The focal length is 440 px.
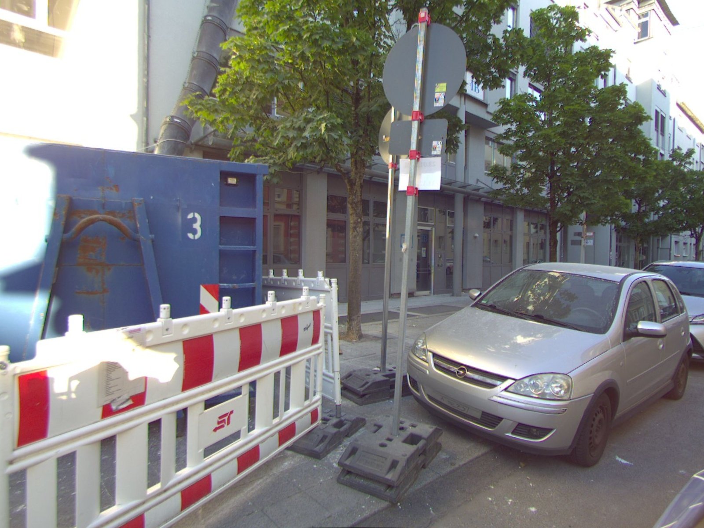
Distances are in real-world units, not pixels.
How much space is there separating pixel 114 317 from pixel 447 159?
8.58 ft

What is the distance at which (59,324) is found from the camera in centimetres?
306

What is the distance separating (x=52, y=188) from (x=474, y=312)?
141 inches

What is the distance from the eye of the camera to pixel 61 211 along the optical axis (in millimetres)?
2872

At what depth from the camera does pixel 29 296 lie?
295 cm

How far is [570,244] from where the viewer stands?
2543 cm

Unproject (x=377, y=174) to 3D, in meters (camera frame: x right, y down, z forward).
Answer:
(0.67, -2.24, 11.41)

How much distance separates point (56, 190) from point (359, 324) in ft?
20.2

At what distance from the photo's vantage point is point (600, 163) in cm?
1120

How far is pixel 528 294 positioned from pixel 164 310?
3.31 meters

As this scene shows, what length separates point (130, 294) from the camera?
3272 mm

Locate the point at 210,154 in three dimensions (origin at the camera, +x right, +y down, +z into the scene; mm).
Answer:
(-3127, -2330, 9687)

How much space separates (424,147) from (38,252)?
8.84 ft

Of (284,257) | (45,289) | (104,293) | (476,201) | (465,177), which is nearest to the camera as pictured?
(45,289)

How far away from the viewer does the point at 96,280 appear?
3172 millimetres

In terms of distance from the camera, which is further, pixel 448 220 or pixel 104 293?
pixel 448 220

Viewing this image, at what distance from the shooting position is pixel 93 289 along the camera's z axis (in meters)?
3.15

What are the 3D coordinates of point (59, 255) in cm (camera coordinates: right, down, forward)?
(-193, -5, 291)

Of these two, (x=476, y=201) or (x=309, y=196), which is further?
(x=476, y=201)

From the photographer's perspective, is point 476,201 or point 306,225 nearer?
point 306,225

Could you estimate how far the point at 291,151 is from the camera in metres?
5.21

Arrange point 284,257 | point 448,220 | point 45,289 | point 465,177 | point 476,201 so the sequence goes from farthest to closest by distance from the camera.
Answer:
point 448,220, point 476,201, point 465,177, point 284,257, point 45,289

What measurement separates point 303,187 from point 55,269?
8695mm
